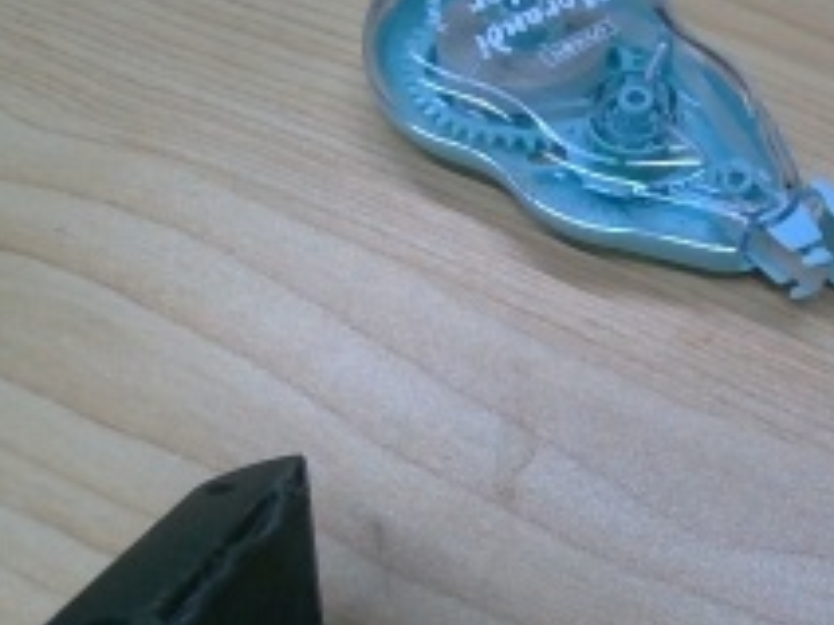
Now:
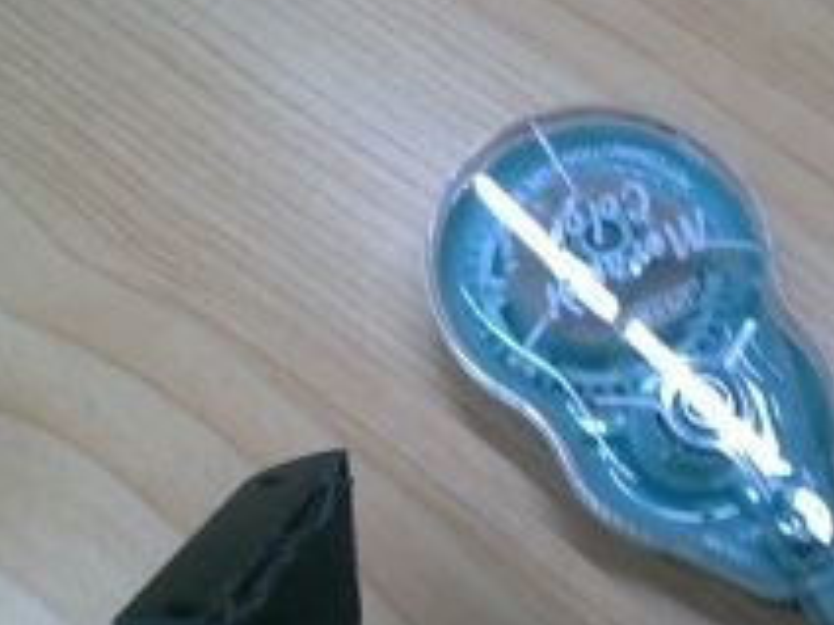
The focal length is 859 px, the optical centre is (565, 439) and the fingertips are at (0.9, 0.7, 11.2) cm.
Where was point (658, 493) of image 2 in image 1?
[607, 191]
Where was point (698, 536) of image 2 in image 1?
[649, 227]
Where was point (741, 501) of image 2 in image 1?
[682, 178]
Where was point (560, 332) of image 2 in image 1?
[494, 70]
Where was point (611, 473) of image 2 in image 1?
[561, 180]
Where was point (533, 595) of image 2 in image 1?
[506, 310]
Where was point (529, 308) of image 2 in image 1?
[462, 59]
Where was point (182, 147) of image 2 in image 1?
[129, 38]
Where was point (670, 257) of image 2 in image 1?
[581, 7]
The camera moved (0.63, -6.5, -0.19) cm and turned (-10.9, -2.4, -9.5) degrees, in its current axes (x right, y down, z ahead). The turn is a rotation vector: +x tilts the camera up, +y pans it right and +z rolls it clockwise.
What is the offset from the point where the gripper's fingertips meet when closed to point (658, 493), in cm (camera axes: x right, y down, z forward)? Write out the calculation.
In image 1: (607, 191)
Lens distortion: small
Without the rotation = (607, 191) rotated by (10.9, 2.4, 9.5) degrees = (706, 15)
Disparity in y = 15 − 493 = -478 px
Pixels from centre = 15 − 439 = -424 px
Depth = (focal length × move down − pixels from centre × move ahead) ÷ disparity = (859 × (-6.5) − (-424) × (-0.19)) ÷ (-478) = (-5583.5 − 80.56) ÷ (-478) = -5664.06 ÷ (-478) = 11.8 cm
Right of the camera = (x − centre x) × depth ÷ focal length = (658 − 565) × 11.8 ÷ 859 = 1.3 cm
Down from the camera = (y − centre y) × depth ÷ focal length = (493 − 439) × 11.8 ÷ 859 = 0.7 cm
From the fingertips = (right, down, depth) − fingertips = (1.3, 0.7, 11.8) − (0.9, 0.7, 11.2) = (0.4, 0.0, 0.6) cm
If I closed now, would that point be between the fingertips? maybe
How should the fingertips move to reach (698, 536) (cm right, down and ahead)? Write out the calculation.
In image 1: (649, 227)
Lens distortion: small
Without the rotation = (649, 227) rotated by (10.9, 2.4, 9.5) degrees = (743, 63)
Disparity in y = 63 − 536 = -473 px
Pixels from centre = 63 − 439 = -376 px
Depth = (focal length × move down − pixels from centre × move ahead) ÷ disparity = (859 × (-6.5) − (-376) × (-0.19)) ÷ (-473) = (-5583.5 − 71.44) ÷ (-473) = -5654.94 ÷ (-473) = 12.0 cm
Right of the camera = (x − centre x) × depth ÷ focal length = (698 − 565) × 12.0 ÷ 859 = 1.9 cm
Down from the camera = (y − centre y) × depth ÷ focal length = (536 − 439) × 12.0 ÷ 859 = 1.4 cm
From the fingertips = (right, down, depth) − fingertips = (1.9, 1.4, 12.0) − (0.9, 0.7, 11.2) = (1.0, 0.7, 0.8) cm
If I closed now, would that point be between the fingertips? yes
